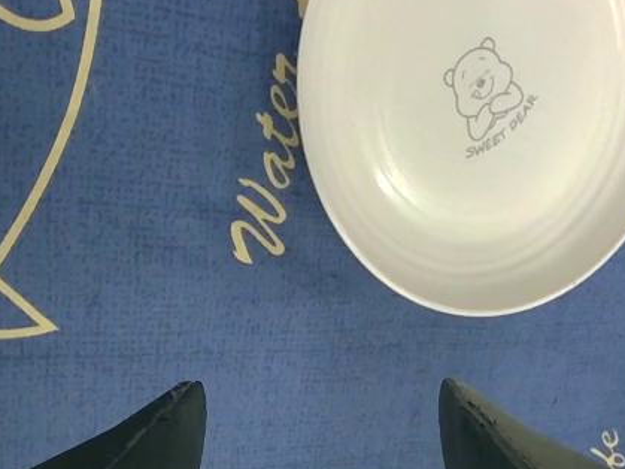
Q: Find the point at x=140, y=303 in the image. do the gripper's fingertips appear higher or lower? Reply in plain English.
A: In the image, the gripper's fingertips appear lower than the point at x=140, y=303.
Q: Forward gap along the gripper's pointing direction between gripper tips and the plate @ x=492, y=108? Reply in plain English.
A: 16.7cm ahead.
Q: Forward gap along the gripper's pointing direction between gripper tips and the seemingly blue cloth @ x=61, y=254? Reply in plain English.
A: 8.2cm ahead.
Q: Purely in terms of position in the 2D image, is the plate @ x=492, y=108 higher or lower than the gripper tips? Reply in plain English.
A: In the 2D image, the plate @ x=492, y=108 appears higher than the gripper tips.
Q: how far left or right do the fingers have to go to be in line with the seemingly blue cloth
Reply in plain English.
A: About 10.1cm to the left.
